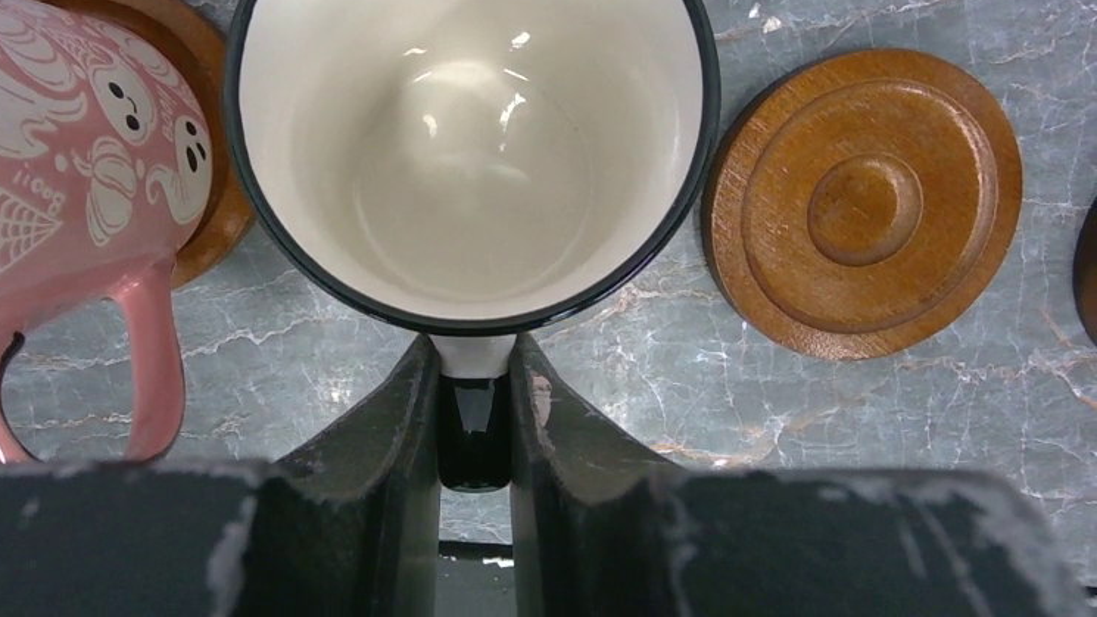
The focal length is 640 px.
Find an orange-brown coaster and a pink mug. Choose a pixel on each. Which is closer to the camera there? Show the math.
Orange-brown coaster: at (860, 208), depth ~ 22.4 cm
Pink mug: at (33, 174), depth ~ 12.0 cm
Compare the depths: 12.0 < 22.4
Closer: pink mug
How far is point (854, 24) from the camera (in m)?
0.216
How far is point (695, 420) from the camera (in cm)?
24.8
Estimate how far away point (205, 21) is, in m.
0.205
